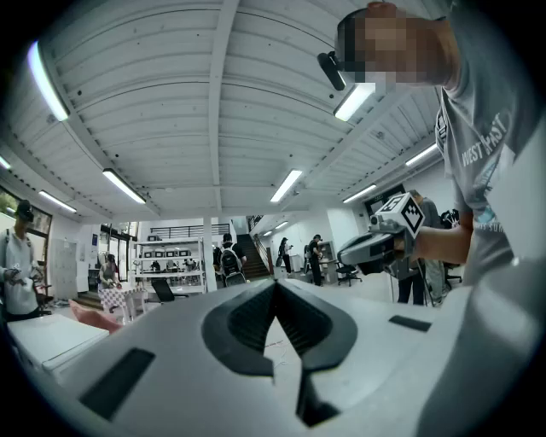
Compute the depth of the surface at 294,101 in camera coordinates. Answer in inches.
It's about 45.4 in away.
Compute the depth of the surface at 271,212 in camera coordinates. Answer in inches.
It's about 163.1 in away.
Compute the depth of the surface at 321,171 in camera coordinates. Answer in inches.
It's about 93.4 in away.
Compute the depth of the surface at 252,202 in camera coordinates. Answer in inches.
It's about 147.7 in away.
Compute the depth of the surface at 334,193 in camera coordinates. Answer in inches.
It's about 157.2 in away.
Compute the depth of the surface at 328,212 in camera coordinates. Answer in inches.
It's about 152.5 in away.
